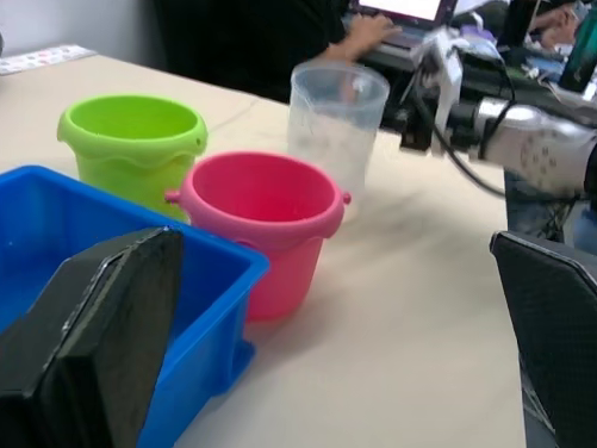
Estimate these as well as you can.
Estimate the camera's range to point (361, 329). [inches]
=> 14.4 inches or so.
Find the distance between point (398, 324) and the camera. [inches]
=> Somewhere near 14.8 inches.
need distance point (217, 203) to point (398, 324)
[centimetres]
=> Approximately 17.2 centimetres.
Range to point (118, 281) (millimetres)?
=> 70 millimetres.
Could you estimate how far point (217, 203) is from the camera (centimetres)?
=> Depth: 36.1 centimetres.
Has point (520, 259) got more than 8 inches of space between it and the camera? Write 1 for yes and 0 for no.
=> 0
